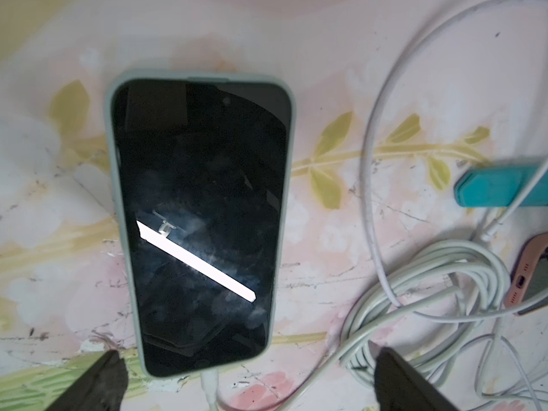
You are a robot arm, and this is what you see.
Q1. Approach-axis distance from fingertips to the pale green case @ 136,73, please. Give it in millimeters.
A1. Looks like 45 mm.

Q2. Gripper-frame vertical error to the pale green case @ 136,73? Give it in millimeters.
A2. The gripper's vertical error to the pale green case @ 136,73, expressed in its own frame, is 80 mm up.

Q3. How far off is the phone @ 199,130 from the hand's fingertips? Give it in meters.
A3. 0.081 m, roughly.

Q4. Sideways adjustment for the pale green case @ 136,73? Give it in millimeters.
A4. For the pale green case @ 136,73: 39 mm left.

